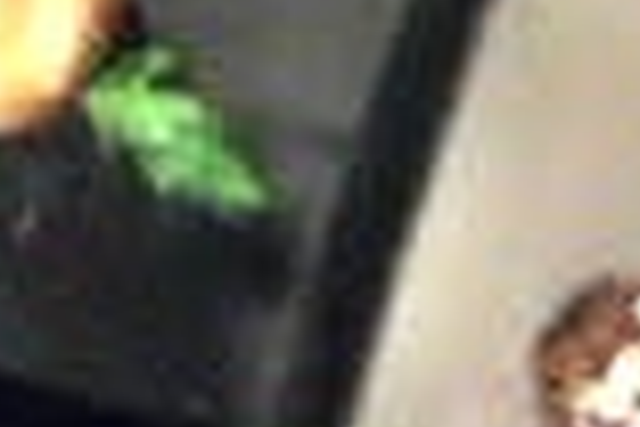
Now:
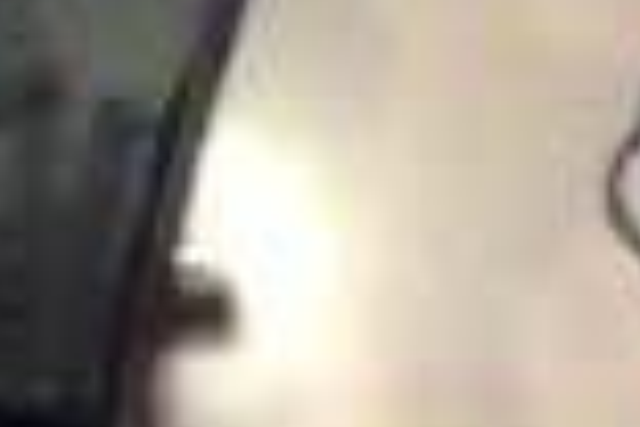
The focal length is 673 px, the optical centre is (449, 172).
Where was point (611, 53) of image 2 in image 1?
out of view
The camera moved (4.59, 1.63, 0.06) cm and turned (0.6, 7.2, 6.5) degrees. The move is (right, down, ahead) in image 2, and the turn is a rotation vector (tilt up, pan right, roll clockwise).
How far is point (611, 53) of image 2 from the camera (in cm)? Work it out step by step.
Match in image 1: out of view, so can't triangulate
Estimated depth ≈ 42.8 cm
